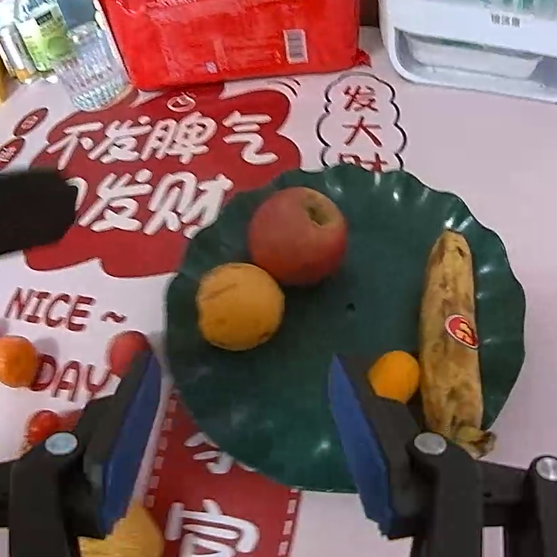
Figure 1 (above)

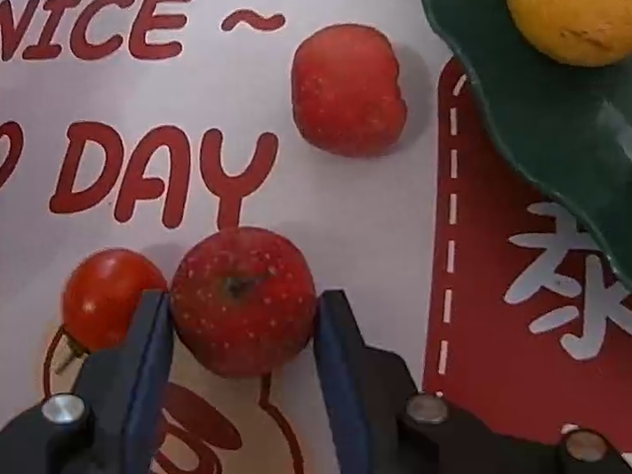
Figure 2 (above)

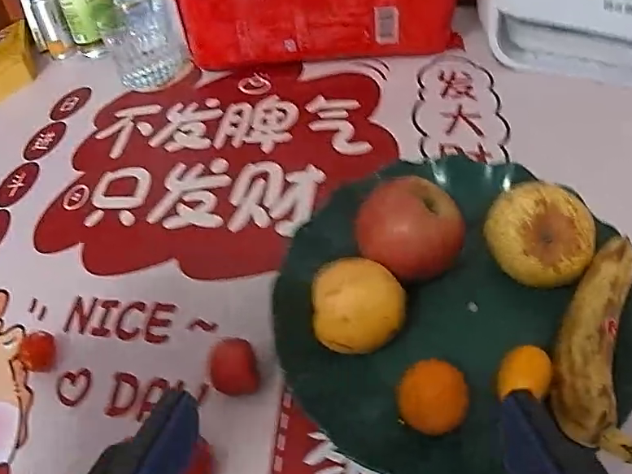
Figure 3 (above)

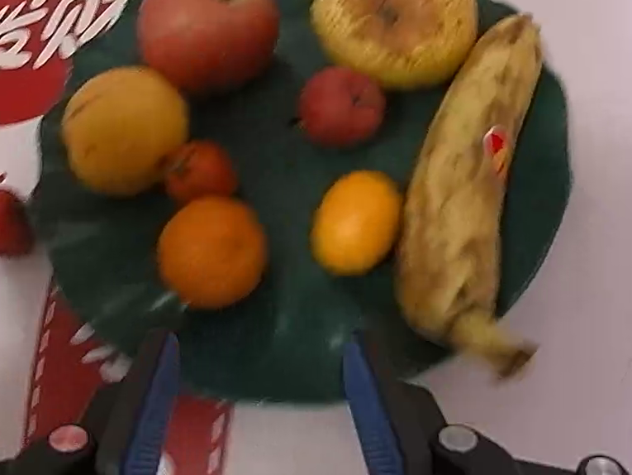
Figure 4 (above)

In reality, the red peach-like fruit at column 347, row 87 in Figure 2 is 27 mm wide.
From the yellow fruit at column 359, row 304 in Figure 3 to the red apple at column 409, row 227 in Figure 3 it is 56 mm.
